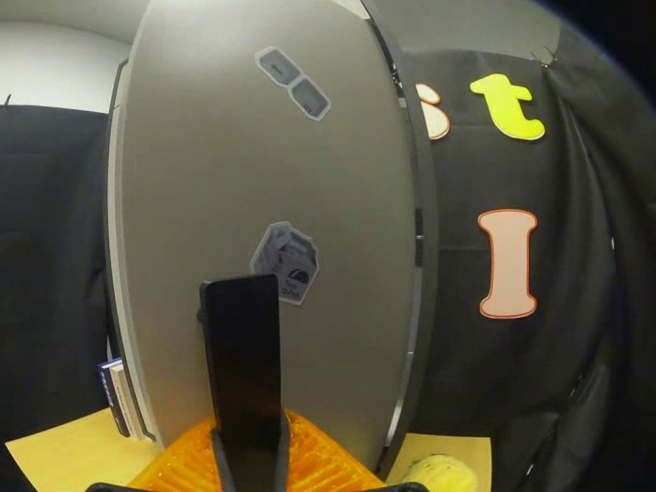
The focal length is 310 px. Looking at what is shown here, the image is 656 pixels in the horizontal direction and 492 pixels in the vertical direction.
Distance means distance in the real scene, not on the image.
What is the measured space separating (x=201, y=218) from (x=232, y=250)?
2.0 centimetres

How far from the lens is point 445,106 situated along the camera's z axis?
604 millimetres

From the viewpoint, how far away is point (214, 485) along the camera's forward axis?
6.1cm

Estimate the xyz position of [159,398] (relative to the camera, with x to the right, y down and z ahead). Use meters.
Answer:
(-0.065, 0.068, 0.092)

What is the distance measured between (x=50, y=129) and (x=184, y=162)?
768 mm

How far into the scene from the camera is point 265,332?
11.2 centimetres

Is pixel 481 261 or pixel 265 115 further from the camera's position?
pixel 481 261

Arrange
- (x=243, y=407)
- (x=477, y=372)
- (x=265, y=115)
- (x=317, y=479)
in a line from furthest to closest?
1. (x=477, y=372)
2. (x=265, y=115)
3. (x=243, y=407)
4. (x=317, y=479)

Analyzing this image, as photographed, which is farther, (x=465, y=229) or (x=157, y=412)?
(x=465, y=229)

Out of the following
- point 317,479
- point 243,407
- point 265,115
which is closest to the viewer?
point 317,479

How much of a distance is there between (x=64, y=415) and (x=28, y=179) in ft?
2.38

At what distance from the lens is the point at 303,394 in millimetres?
152

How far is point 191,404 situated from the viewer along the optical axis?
0.10 m

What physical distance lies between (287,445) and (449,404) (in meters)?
0.65

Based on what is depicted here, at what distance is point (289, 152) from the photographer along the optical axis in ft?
0.50

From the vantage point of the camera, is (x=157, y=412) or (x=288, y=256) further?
(x=288, y=256)

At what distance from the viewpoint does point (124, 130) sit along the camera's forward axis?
0.09 m

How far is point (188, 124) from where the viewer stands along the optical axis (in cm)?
10.6

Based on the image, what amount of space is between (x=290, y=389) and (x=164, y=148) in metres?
0.14

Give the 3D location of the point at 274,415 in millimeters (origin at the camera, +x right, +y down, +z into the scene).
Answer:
(-20, 85, 114)

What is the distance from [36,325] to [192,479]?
755 mm

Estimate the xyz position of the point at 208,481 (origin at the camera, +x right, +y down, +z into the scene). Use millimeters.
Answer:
(-33, 85, 63)

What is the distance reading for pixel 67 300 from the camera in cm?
52.1
